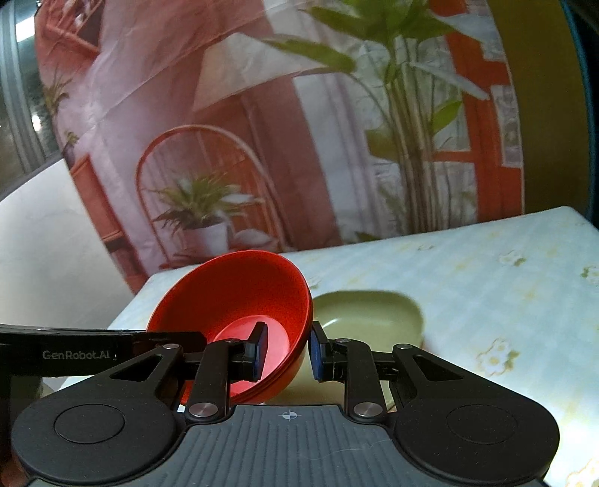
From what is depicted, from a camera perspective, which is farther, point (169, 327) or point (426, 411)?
point (169, 327)

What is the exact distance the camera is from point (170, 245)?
0.77 meters

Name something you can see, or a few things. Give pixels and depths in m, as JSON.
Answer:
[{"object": "green plate", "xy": [369, 313], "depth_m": 0.285}]

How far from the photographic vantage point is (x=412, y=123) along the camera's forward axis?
1.308 ft

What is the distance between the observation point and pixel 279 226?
617 mm

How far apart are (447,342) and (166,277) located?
0.62 metres

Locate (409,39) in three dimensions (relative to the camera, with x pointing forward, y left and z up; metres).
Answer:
(0.315, -0.202, 0.362)

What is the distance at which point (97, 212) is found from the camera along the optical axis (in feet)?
2.67

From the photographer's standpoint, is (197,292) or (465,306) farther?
(465,306)

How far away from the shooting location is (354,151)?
1.541 ft

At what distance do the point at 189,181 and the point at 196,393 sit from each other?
0.64m

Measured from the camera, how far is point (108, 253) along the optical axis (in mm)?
929

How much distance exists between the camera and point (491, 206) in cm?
41.1

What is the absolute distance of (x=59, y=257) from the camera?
0.85 m

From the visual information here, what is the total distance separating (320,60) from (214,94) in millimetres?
224

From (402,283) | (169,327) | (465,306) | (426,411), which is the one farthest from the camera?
(402,283)

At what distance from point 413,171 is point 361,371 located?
468 millimetres

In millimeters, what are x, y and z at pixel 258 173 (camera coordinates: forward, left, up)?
(557, 54, 182)
